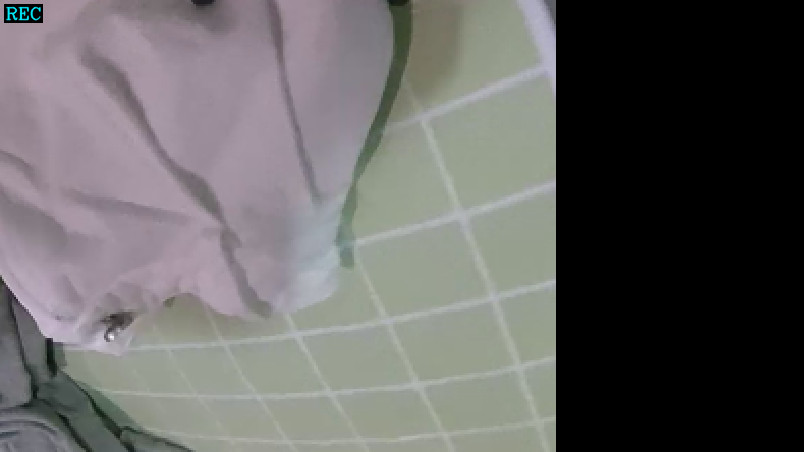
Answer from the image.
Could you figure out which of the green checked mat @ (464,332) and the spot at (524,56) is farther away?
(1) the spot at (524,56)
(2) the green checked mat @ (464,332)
(2) the green checked mat @ (464,332)

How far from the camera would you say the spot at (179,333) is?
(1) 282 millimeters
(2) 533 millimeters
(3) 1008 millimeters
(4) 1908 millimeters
(1) 282 millimeters

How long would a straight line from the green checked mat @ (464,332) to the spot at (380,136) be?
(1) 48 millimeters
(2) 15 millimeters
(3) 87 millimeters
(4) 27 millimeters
(3) 87 millimeters

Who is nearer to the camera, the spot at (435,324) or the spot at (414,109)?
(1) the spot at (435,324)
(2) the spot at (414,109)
(2) the spot at (414,109)

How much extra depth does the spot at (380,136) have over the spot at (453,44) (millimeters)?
26 millimeters

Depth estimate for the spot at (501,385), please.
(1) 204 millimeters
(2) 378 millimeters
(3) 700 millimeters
(1) 204 millimeters

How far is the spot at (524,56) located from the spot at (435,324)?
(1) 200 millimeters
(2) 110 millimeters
(2) 110 millimeters

